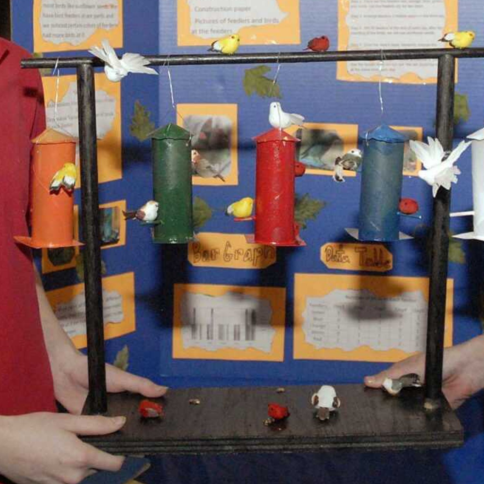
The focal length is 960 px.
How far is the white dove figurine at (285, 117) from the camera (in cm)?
124.9
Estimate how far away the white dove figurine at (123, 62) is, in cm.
120.0
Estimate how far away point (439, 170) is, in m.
1.173
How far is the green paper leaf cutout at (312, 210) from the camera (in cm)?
203.7
